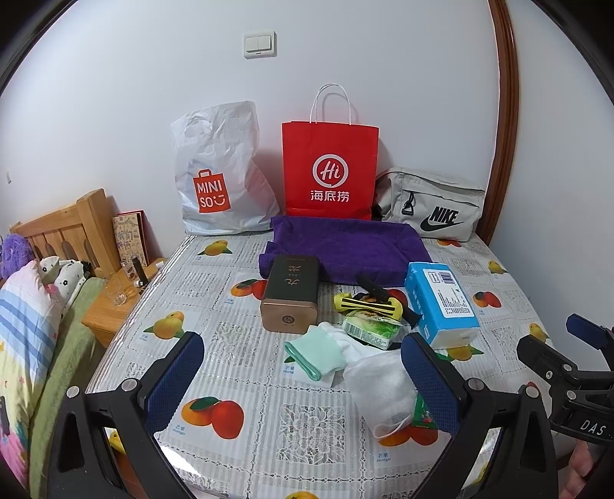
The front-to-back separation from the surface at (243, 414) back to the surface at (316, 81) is 0.248 m.
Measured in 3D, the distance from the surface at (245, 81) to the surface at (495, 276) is 0.847 m.
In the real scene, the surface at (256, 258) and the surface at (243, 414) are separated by 0.331 m, point to point.
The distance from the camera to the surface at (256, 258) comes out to 0.505 m.
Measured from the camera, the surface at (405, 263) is 0.479 m away.
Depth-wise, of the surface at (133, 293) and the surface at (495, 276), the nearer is the surface at (495, 276).
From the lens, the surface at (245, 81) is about 0.488 m away.
